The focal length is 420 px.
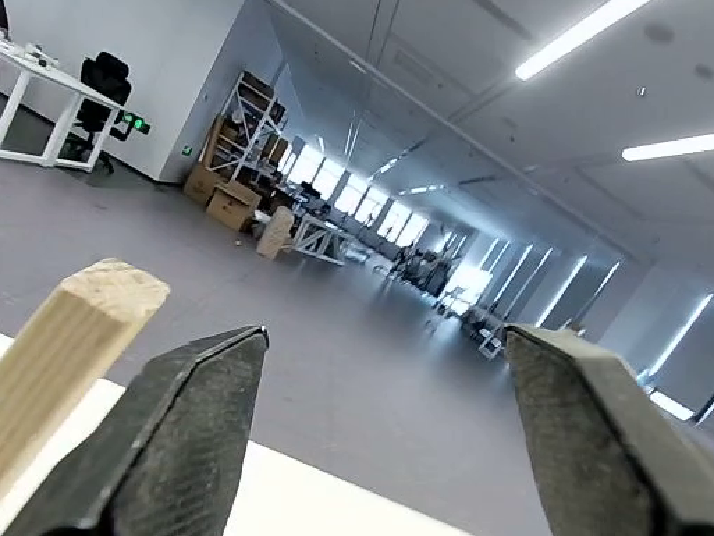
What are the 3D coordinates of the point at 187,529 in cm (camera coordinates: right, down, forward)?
(-2.6, 4.0, 6.4)

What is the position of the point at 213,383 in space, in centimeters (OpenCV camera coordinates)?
(-2.5, 2.0, 7.5)

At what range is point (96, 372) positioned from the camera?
4.88 inches

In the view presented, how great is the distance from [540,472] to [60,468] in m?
0.077

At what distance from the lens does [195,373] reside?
7.0cm

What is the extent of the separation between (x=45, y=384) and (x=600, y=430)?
13.6 centimetres

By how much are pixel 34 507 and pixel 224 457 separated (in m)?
0.031

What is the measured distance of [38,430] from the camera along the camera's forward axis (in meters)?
0.120

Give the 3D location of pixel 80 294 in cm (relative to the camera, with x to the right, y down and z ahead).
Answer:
(-7.4, 0.8, 11.9)

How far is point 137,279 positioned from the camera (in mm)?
140

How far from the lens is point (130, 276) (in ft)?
0.456

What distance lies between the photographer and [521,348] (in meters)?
0.085

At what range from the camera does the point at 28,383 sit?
0.391ft

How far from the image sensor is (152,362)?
72mm

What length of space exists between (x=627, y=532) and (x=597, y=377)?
0.021 metres

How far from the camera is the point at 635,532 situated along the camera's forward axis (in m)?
0.049
